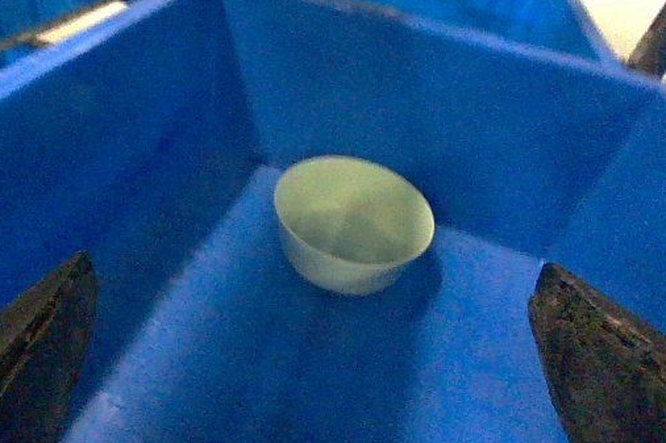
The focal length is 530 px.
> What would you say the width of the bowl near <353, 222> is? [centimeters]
approximately 11.8 cm
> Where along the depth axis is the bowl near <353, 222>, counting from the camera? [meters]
approximately 0.445 m
